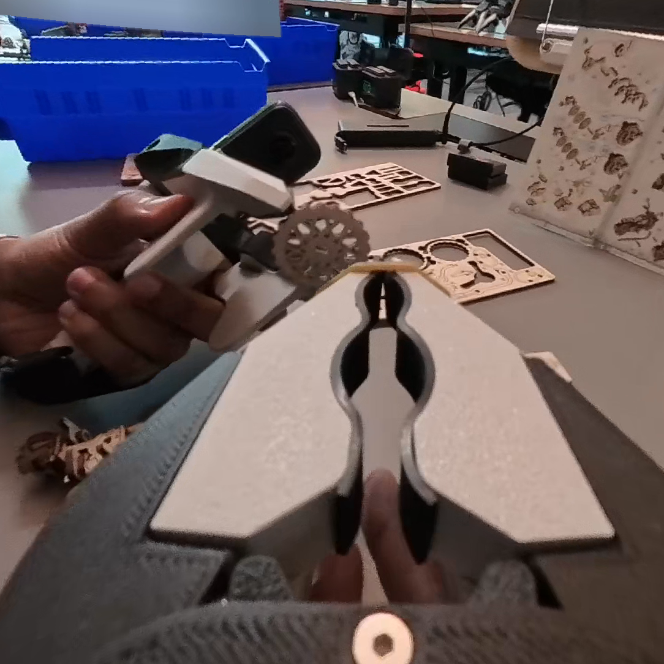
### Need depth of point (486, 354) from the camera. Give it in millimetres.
I'd estimate 93 millimetres.

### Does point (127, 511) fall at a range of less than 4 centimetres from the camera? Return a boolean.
False

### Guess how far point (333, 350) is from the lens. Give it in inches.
Close to 3.8 inches.

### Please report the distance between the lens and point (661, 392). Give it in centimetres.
I'd estimate 26.2 centimetres.

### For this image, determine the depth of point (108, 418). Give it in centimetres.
I'd estimate 26.8 centimetres.

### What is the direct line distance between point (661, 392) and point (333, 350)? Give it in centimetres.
Roughly 25.2 centimetres.

